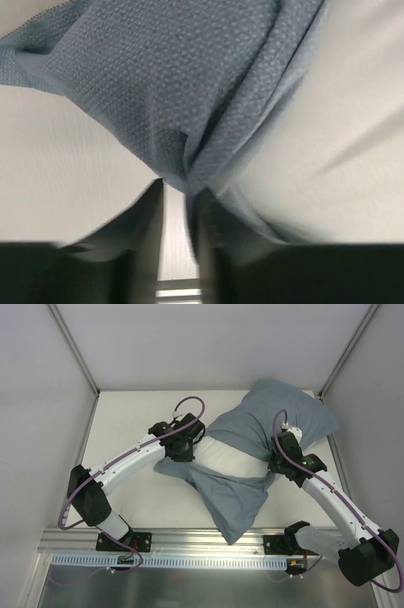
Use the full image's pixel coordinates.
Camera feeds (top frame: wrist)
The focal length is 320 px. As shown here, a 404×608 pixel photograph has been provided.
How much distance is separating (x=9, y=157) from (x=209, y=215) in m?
0.261

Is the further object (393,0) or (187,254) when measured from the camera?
(187,254)

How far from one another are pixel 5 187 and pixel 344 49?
0.329 metres

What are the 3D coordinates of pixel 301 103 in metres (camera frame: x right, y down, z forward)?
(0.086, -0.042, 0.284)

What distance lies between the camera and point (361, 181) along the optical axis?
0.329 meters

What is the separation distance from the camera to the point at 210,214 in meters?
0.100

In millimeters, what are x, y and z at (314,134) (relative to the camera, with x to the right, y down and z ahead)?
(102, -16, 300)

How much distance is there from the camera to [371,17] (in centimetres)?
25.6

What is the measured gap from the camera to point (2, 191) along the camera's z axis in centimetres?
30.1

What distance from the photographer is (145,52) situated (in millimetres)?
166

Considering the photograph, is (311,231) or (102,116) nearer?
(102,116)

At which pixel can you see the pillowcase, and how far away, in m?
(164, 54), 0.165 m

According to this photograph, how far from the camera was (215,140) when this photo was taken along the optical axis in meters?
0.160

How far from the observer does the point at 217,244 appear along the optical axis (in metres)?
0.076

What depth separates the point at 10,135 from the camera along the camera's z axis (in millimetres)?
278

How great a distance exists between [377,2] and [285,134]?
12.2cm

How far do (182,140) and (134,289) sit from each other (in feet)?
0.322

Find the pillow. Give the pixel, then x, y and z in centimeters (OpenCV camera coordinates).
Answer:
(359,94), at (13.7, -5.0, 28.7)

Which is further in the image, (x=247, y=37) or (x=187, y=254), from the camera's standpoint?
(x=187, y=254)
